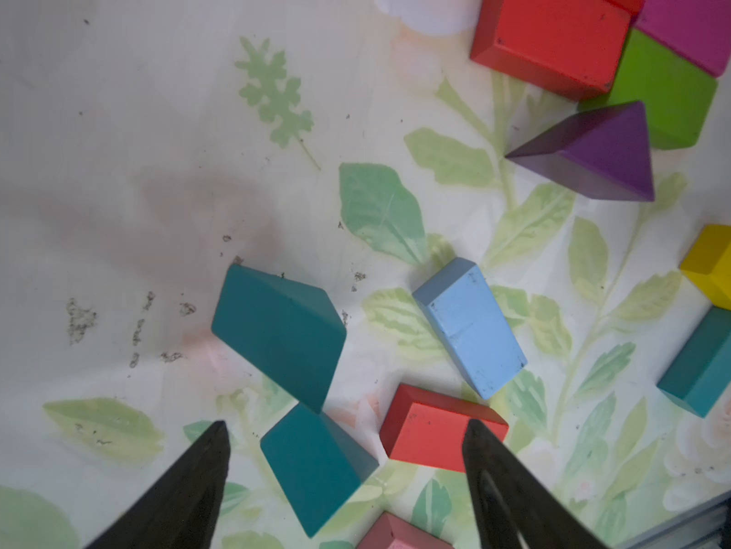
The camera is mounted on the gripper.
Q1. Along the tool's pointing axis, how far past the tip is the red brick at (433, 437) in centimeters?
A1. 3.5 centimeters in the pointing direction.

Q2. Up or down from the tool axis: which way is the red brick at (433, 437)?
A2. For pointing at the red brick at (433, 437), the required vertical shift in the tool frame is down.

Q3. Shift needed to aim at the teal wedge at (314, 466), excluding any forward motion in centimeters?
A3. 1.5 centimeters left and 4.3 centimeters down, then it's aligned.

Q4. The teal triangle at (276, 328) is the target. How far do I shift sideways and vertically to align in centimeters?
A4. 2.6 centimeters left and 2.1 centimeters up, then it's aligned.

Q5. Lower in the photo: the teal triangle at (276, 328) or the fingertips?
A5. In the photo, the fingertips appear lower than the teal triangle at (276, 328).

